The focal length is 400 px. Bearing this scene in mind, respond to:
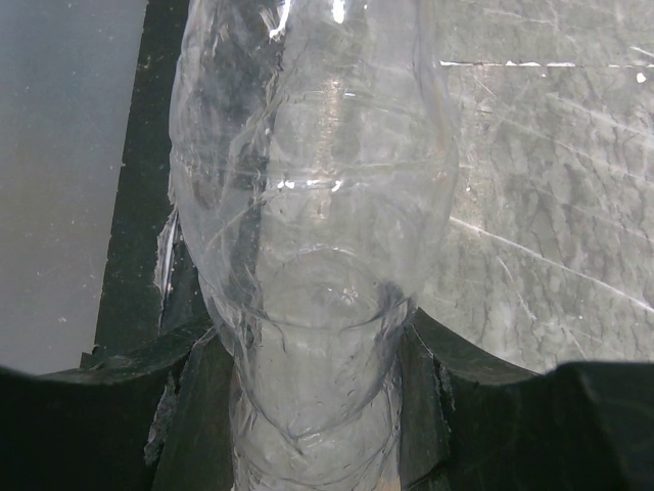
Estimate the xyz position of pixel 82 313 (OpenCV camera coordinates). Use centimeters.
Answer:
(-19.3, 5.3, 30.5)

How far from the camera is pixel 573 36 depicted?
278 millimetres

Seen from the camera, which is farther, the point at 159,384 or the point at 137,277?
the point at 137,277

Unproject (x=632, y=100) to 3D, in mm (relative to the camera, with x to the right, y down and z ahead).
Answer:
(200, -96, 267)

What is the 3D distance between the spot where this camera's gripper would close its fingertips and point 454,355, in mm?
73

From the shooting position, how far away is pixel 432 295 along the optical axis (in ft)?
0.887

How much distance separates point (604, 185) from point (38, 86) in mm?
448

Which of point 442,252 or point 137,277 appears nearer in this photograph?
point 442,252

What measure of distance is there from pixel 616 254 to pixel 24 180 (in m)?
0.449

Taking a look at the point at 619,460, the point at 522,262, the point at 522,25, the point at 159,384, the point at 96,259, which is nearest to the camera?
the point at 619,460

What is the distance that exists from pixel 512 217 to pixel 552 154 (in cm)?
5.1

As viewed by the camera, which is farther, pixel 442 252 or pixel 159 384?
pixel 442 252

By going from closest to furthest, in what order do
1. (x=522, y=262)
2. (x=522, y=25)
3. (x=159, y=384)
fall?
1. (x=159, y=384)
2. (x=522, y=262)
3. (x=522, y=25)

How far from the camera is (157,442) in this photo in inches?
2.57

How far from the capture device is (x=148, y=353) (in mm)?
85

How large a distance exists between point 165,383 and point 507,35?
0.317 metres

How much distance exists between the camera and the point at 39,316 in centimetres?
31.1

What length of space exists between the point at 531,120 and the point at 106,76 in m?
0.334

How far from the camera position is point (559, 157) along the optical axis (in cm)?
26.9

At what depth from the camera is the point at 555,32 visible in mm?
281

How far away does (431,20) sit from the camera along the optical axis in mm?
295

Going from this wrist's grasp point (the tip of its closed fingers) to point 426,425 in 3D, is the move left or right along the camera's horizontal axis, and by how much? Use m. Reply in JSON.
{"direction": "right", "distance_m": 0.021}

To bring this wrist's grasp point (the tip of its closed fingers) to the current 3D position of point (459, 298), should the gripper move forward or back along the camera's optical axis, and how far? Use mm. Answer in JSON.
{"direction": "forward", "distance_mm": 118}

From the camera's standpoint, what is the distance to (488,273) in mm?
267

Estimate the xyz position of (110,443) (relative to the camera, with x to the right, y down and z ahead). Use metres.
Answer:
(-0.032, 0.029, 0.057)

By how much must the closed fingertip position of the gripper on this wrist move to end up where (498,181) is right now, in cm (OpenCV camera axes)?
(11.7, -6.1, 12.4)
